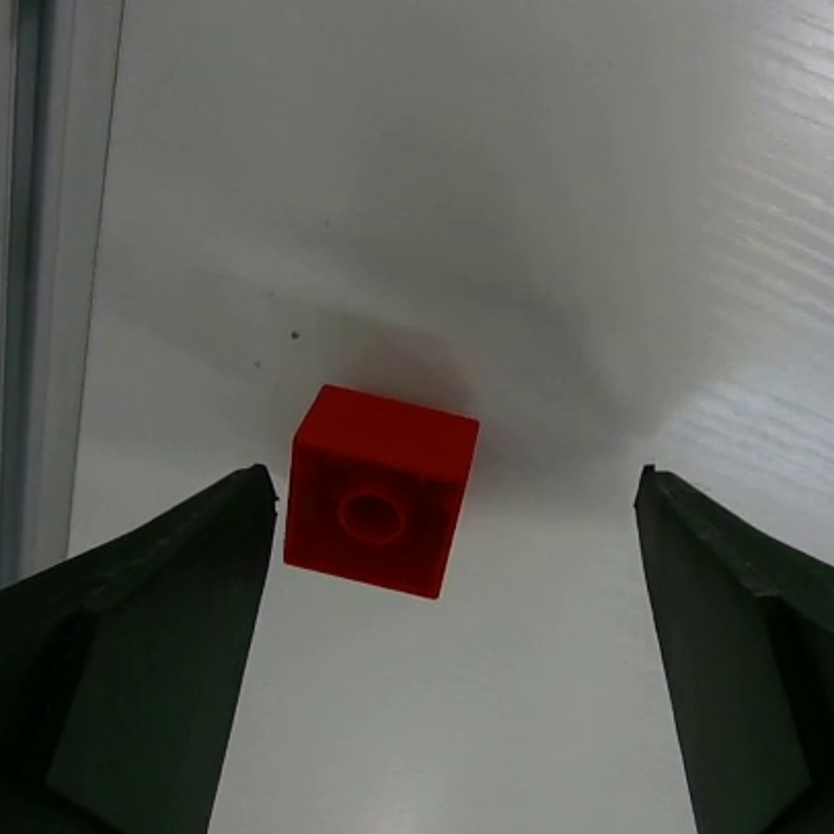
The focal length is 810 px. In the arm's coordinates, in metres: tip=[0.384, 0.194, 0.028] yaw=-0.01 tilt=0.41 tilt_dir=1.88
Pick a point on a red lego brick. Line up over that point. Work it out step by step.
Red lego brick: at (383, 465)
Spot straight below the gripper: (452, 485)
Gap right in the picture ≈ -0.011 m
Gap up in the picture ≈ 0.007 m
Picture right, in the arm's axes = (cos(yaw), sin(yaw)) = (cos(-0.01), sin(-0.01)) = (1.000, -0.010)
Picture up, in the arm's axes = (-sin(yaw), cos(yaw)) = (0.010, 1.000)
Move = gap right * picture right + gap up * picture up = -0.011 * (1.000, -0.010) + 0.007 * (0.010, 1.000) = (-0.011, 0.007) m
Goal = tip + move = (0.384, 0.194) + (-0.011, 0.007) = (0.373, 0.201) m
Distance to move = sqrt((-0.011)^2 + 0.007^2) = 0.013 m
Lined up before moving (within 0.02 m)? 0.013 < 0.02, so yes
